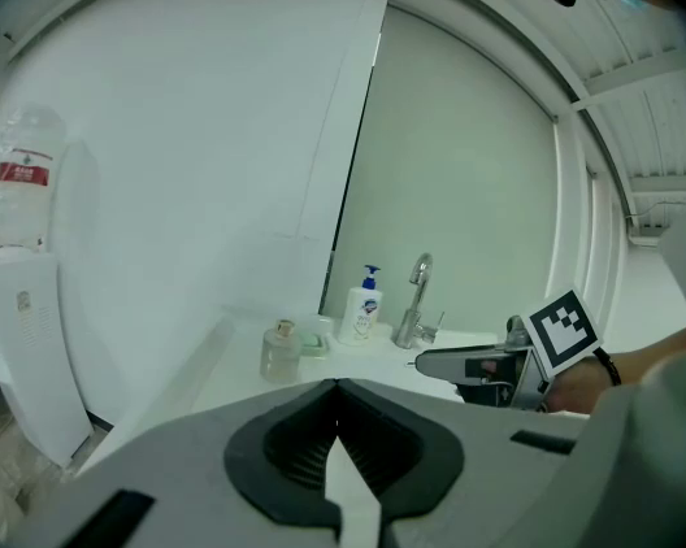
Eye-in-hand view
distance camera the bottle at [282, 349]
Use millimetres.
287 millimeters

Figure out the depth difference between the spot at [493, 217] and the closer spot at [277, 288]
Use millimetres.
328 millimeters

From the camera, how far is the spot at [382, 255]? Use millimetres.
703 millimeters

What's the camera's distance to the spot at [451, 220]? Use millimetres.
759 millimeters

